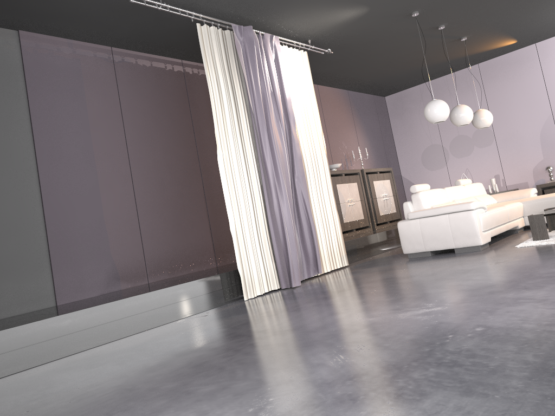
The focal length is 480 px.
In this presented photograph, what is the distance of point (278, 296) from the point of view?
4.57 metres

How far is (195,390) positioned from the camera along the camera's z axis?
209 centimetres

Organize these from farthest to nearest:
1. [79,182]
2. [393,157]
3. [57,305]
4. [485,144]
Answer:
[393,157]
[485,144]
[79,182]
[57,305]

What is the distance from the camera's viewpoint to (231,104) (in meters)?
5.04

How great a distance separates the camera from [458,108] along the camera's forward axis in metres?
6.54

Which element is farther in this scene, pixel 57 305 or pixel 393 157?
pixel 393 157

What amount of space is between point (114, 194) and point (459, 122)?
14.9ft

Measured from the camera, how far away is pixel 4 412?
231 cm

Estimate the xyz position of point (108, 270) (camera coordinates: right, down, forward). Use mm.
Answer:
(-1725, 882, 4904)

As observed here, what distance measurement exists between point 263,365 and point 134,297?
2.01 metres

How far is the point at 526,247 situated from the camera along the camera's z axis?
4766 mm

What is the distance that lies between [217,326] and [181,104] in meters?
3.33

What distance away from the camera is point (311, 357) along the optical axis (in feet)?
7.48

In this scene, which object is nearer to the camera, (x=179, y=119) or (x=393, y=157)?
(x=179, y=119)

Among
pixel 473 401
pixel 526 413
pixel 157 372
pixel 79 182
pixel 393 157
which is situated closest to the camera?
pixel 526 413

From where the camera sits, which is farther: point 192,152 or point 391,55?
point 391,55

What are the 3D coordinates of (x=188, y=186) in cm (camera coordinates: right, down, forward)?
(-109, 3, 590)

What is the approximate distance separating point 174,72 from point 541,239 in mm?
4647

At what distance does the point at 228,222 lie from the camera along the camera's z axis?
20.6ft

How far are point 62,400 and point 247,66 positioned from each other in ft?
12.3

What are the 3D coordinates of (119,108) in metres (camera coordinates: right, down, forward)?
(-1.77, -0.86, 5.39)

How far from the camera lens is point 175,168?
5.80m

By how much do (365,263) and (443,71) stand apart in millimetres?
4919
